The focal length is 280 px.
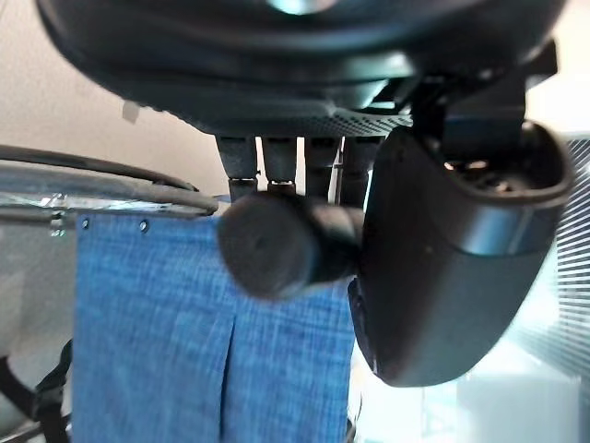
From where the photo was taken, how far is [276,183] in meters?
0.142

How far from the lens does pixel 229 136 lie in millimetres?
93

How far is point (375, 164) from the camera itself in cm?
7.4

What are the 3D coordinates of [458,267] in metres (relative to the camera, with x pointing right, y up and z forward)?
(0.027, -0.006, 0.050)

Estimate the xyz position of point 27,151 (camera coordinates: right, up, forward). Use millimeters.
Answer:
(-235, 67, 231)

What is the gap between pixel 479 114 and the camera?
50 millimetres

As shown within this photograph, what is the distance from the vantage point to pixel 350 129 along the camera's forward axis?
8.1 centimetres

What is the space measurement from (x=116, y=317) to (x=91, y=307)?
4.9 cm

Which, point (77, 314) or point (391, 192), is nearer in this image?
point (391, 192)

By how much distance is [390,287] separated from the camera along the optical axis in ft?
0.217

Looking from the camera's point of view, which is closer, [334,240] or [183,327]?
[334,240]

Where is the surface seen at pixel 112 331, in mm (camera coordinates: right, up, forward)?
(-239, -120, 340)

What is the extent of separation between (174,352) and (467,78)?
33.8 centimetres

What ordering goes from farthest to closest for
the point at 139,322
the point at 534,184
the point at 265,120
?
the point at 139,322
the point at 265,120
the point at 534,184

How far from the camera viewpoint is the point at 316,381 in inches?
9.45

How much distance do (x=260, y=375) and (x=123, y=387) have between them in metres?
0.184

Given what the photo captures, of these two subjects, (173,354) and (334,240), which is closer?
(334,240)

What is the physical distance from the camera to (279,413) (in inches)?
9.84

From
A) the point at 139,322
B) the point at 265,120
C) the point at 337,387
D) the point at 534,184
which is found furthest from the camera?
the point at 139,322

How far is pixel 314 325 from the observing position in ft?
0.813

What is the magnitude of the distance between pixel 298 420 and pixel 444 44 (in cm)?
27.8

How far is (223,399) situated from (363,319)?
9.98 inches

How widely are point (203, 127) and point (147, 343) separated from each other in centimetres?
32.0
